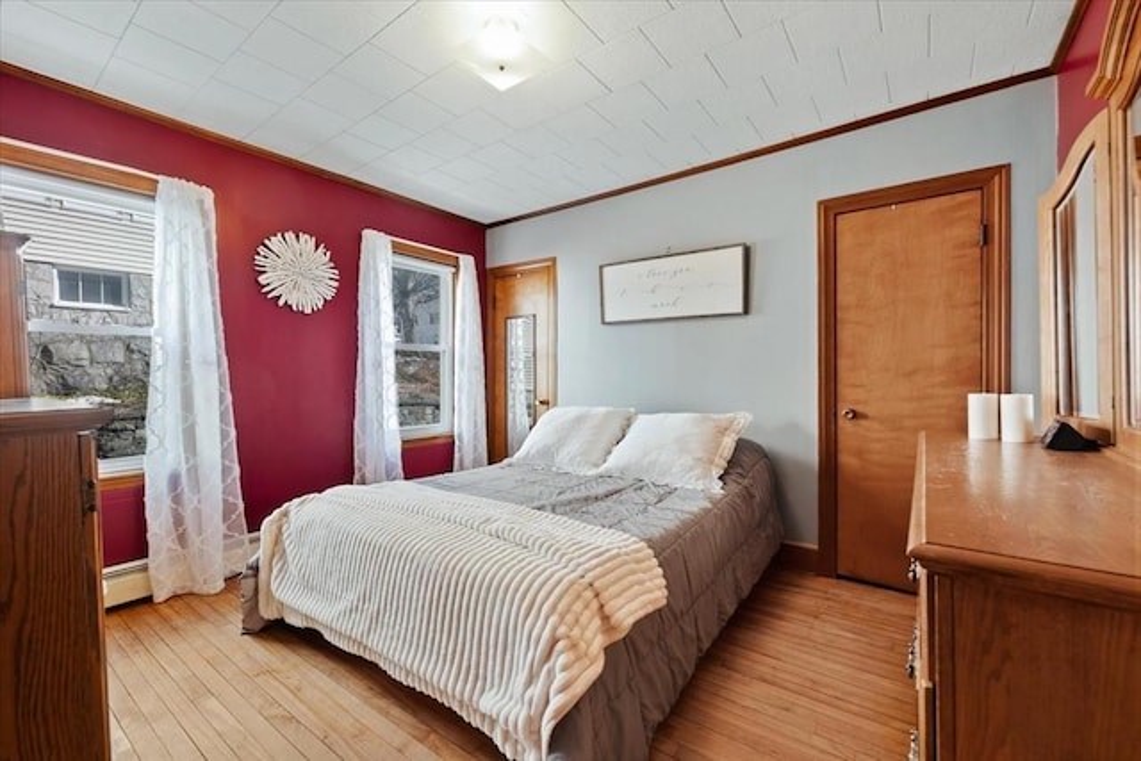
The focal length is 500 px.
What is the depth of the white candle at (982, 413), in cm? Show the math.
Endpoints: (982, 392), (982, 441)
True size: about 17.5 cm
Size in pixels = 441 - 392 = 49 px
Distance from the camera = focal length * true size / size in pixels = 500 * 17.5 / 49 = 178.6 cm
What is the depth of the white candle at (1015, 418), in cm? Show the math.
Endpoints: (1017, 393), (1017, 443)
True size: about 16.7 cm
Size in pixels = 443 - 393 = 50 px
Distance from the camera = focal length * true size / size in pixels = 500 * 16.7 / 50 = 167.0 cm
